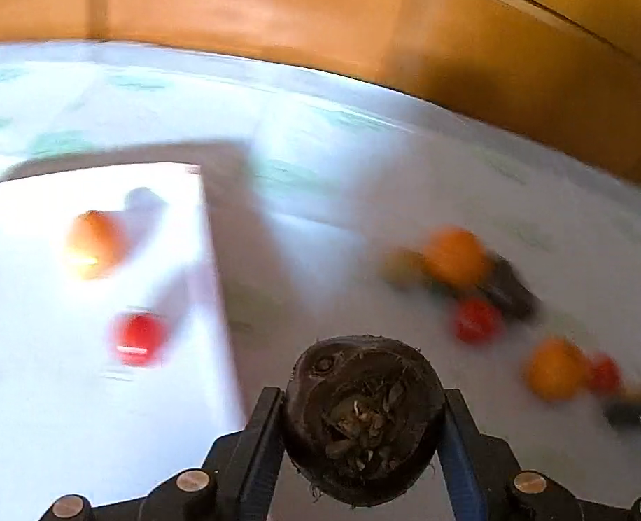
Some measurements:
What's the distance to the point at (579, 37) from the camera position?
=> ~386 mm
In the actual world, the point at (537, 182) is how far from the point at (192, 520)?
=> ~452 mm
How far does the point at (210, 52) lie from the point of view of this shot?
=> ~435 mm
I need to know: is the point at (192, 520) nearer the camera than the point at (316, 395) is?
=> yes
